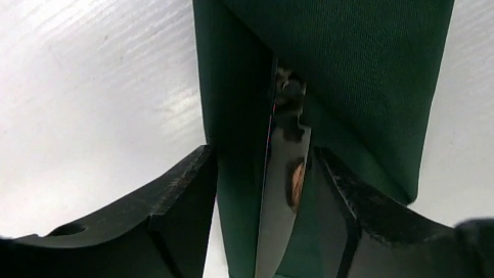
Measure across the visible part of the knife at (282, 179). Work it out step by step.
Actual size ~ 1.6 cm
Edge pixels: (264, 178), (303, 181)
Apparent size = sqrt((303 - 264)**2 + (181 - 178)**2) = 39 px
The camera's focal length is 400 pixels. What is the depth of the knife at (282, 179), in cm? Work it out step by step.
Distance = focal length * actual size / apparent size = 400 * 1.6 / 39 = 16.4 cm
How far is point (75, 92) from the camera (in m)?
0.156
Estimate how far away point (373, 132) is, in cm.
13.6
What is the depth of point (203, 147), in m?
0.140
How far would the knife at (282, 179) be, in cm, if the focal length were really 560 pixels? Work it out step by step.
Distance = focal length * actual size / apparent size = 560 * 1.6 / 39 = 23.0 cm
